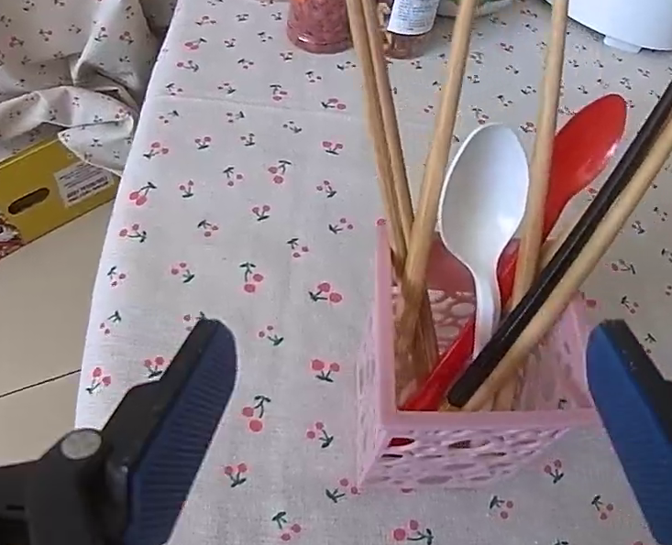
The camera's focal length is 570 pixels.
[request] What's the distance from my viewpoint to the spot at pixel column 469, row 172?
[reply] 180 millimeters.
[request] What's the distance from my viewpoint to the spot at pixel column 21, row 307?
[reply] 604 millimeters.
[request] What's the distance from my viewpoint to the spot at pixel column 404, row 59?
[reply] 425 millimeters.
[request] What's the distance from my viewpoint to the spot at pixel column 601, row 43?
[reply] 482 millimeters.
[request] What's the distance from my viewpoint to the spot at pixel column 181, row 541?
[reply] 219 millimeters.
